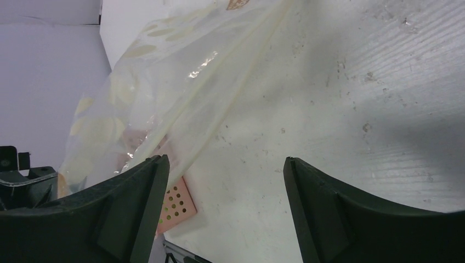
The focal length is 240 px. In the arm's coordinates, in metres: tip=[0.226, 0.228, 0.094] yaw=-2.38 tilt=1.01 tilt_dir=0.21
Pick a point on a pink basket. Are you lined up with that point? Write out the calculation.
Pink basket: pixel (176, 205)
Going straight down, the gripper lands at: (313, 127)
Gap right in the image ≈ -0.234 m
Gap up in the image ≈ -0.228 m
Image right, in the arm's axes = (cos(yaw), sin(yaw)) = (cos(-2.38), sin(-2.38)) = (-0.724, -0.690)
Image up, in the arm's axes = (-sin(yaw), cos(yaw)) = (0.690, -0.724)
Move = gap right * image right + gap up * image up = -0.234 * (-0.724, -0.690) + (-0.228) * (0.690, -0.724) = (0.012, 0.327) m
Target = tip + move = (0.226, 0.228) + (0.012, 0.327) = (0.238, 0.555) m
Distance to move = sqrt(0.012^2 + 0.327^2) = 0.327 m
Lined up (within 0.02 m)? 0.327 >= 0.02, so no
